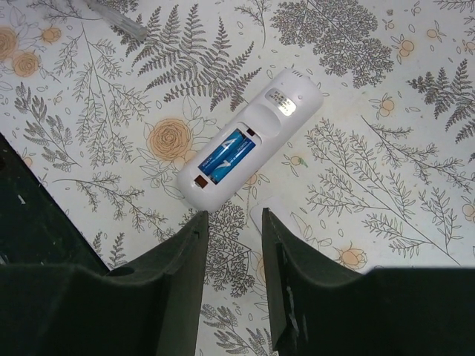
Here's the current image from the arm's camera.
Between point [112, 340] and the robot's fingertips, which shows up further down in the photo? Point [112, 340].
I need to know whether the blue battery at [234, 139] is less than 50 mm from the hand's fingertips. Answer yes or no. No.
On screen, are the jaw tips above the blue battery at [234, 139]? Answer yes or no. No.
